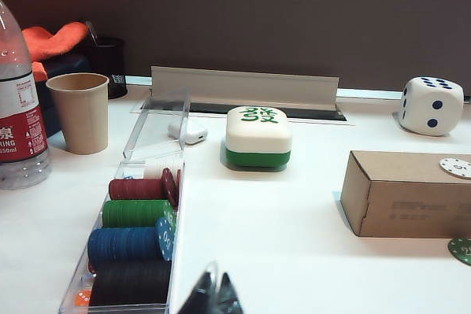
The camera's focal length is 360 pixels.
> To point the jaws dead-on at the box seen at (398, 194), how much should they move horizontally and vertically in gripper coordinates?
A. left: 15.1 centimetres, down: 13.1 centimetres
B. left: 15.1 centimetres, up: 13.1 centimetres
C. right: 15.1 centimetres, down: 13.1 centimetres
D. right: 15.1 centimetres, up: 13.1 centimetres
C. right: 15.1 centimetres, down: 13.1 centimetres
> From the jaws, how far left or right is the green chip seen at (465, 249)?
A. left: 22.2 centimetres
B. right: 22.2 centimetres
B. right: 22.2 centimetres
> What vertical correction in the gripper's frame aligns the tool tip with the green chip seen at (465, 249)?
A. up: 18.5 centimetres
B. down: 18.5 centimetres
B. down: 18.5 centimetres
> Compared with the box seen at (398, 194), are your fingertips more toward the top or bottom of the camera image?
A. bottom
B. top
A. bottom
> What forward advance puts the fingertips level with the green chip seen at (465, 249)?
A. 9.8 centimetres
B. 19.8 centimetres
B. 19.8 centimetres
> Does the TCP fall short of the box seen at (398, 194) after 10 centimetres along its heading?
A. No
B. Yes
B. Yes
